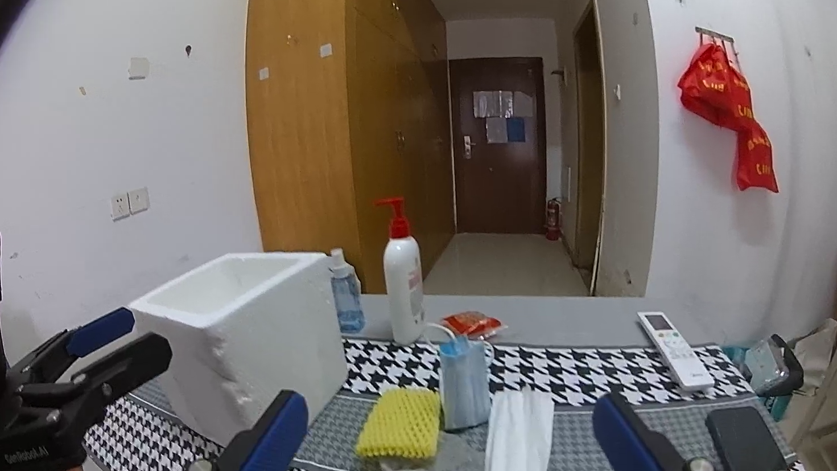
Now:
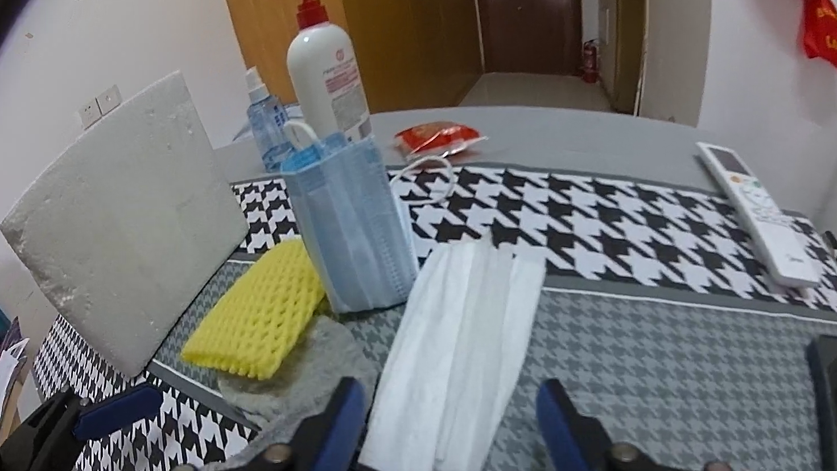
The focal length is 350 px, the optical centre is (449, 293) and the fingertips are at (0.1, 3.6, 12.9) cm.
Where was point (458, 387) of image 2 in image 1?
[530, 455]
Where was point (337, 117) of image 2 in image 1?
[411, 305]
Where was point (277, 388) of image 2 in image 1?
[424, 466]
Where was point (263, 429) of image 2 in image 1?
out of view
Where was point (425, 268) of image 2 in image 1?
[494, 405]
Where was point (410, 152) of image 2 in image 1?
[460, 334]
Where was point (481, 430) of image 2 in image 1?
out of view
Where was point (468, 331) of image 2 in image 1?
[527, 431]
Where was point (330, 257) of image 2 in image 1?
[457, 399]
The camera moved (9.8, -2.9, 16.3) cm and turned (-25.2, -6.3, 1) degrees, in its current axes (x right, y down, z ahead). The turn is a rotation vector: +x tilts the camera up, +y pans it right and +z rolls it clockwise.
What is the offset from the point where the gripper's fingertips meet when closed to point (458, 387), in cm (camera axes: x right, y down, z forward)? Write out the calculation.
Match in image 1: (530, 455)
Lens distortion: too large to triangulate
Depth ≈ 13.0 cm
Right of the camera = (x - centre x) * depth / focal length = (458 - 449) * 13.0 / 350 = 0.3 cm
Down from the camera = (y - centre y) * depth / focal length = (387 - 293) * 13.0 / 350 = 3.5 cm
From the fingertips = (right, down, depth) - fingertips = (0.3, 3.5, 13.0) - (0.1, 3.6, 12.9) = (0.2, -0.1, 0.1) cm
Is that point where the fingertips would close? yes
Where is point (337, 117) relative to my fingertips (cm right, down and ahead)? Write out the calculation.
Match in image 1: (411, 305)
Lens distortion: too large to triangulate
Depth ≈ 27.1 cm
Right of the camera ≈ -10.0 cm
Down from the camera ≈ -15.7 cm
From the fingertips = (right, down, depth) - fingertips = (-10.0, -15.7, 27.1) - (0.1, 3.6, 12.9) = (-10.1, -19.3, 14.2) cm
Is that point where the fingertips would close? no
